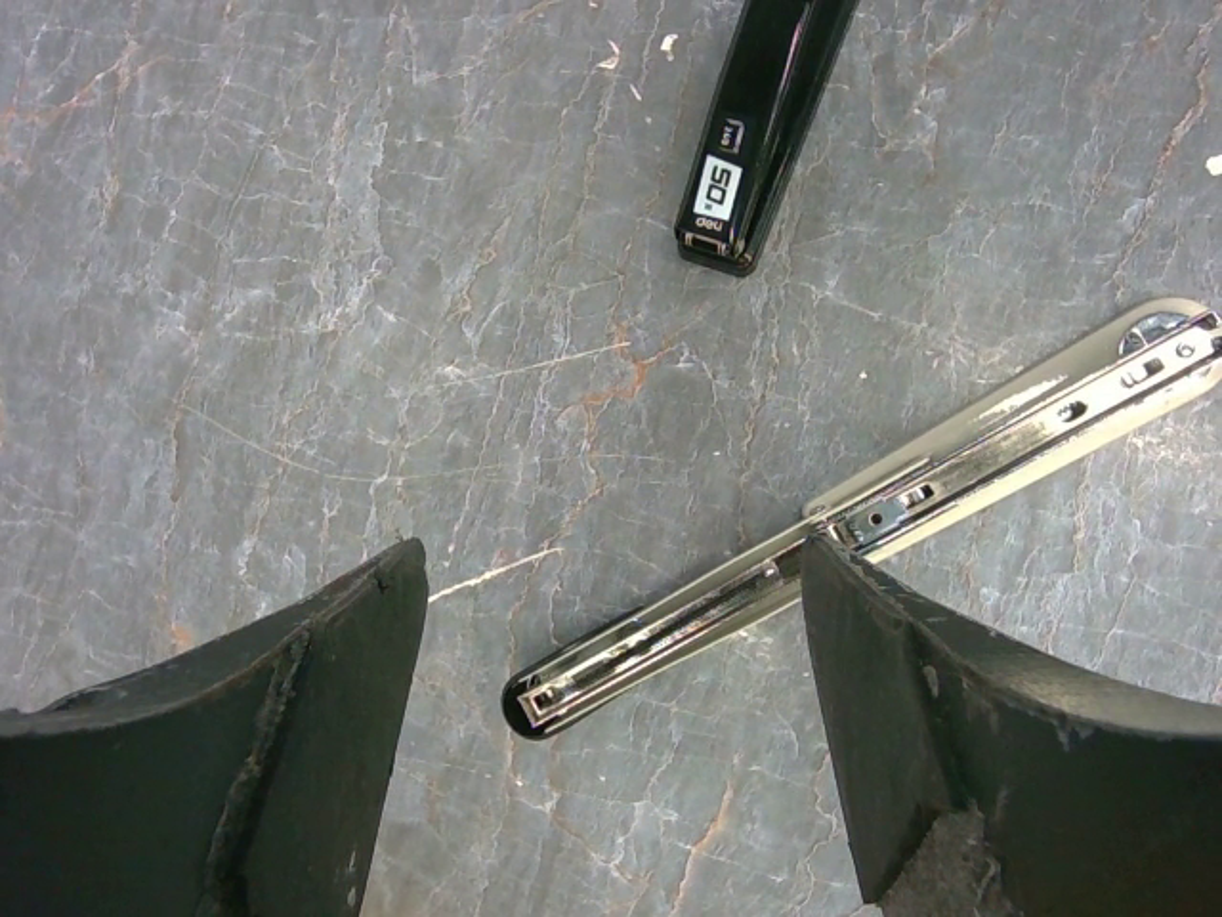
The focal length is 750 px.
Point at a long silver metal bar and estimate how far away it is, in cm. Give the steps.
Location: (1152, 362)
Endpoints: (845, 482), (884, 557)
Apparent span = sqrt((884 - 845)**2 + (557 - 482)**2) = 85 px
Real span ~ 3.1 cm
Distance = focal length * real span / apparent span = 750 * 3.1 / 85 = 27.4 cm
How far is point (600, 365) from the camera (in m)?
0.309
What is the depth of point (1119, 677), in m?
0.263
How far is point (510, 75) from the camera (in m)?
0.318
